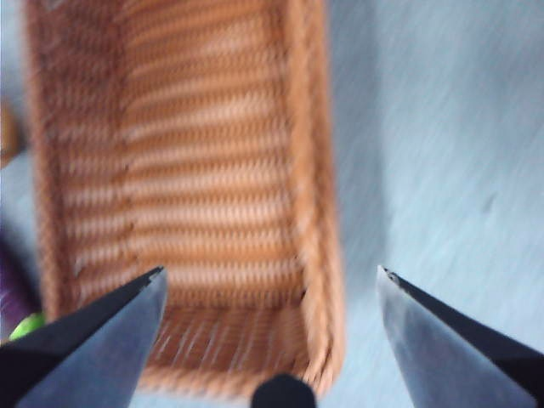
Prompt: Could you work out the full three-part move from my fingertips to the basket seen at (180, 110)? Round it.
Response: Left by 7 cm / up by 4 cm / forward by 16 cm.

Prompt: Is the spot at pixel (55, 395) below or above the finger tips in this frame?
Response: Below.

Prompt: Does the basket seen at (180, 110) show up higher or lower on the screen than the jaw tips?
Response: Higher.

